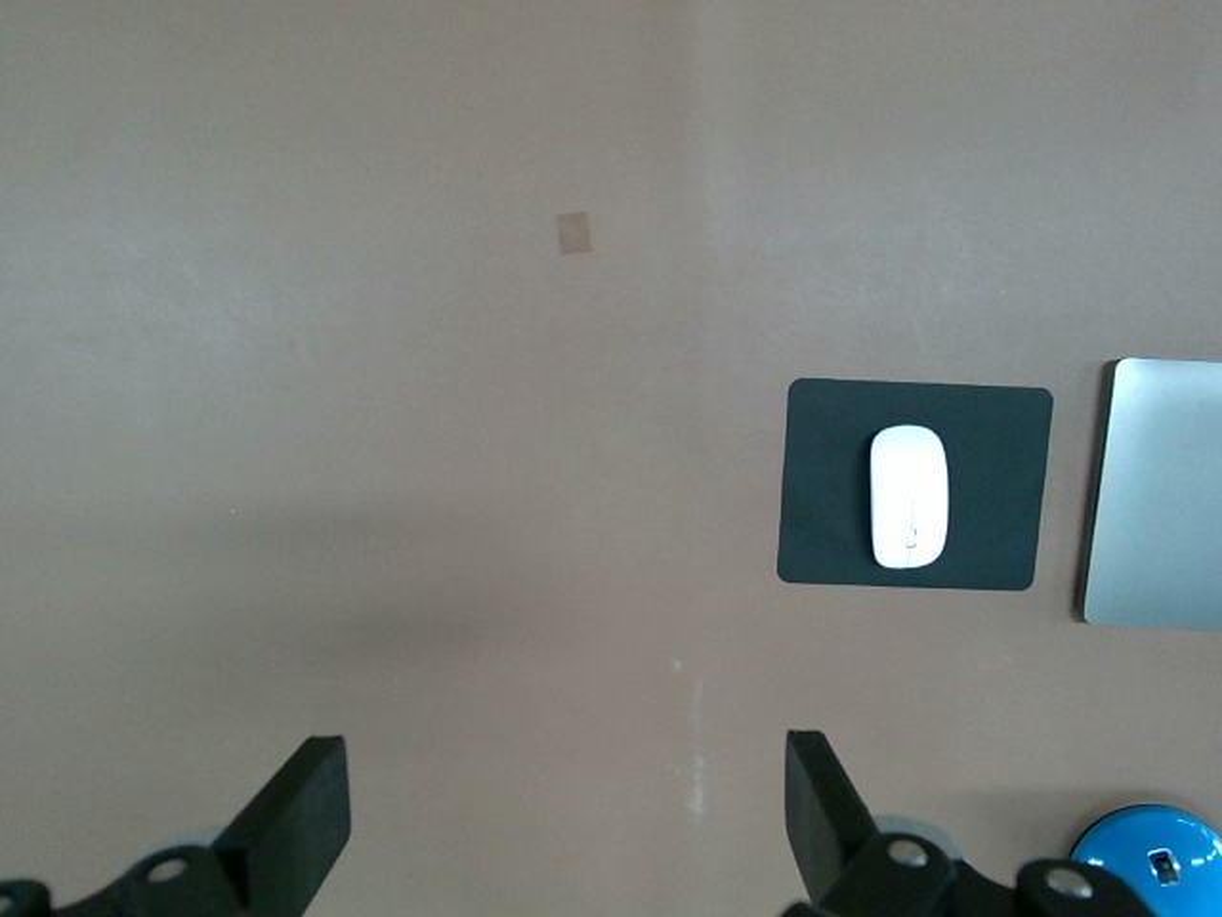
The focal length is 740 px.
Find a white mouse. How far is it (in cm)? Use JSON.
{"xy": [909, 491], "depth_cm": 55.9}
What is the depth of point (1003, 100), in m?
0.54
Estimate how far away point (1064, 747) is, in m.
0.61
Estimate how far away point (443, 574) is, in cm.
59.2
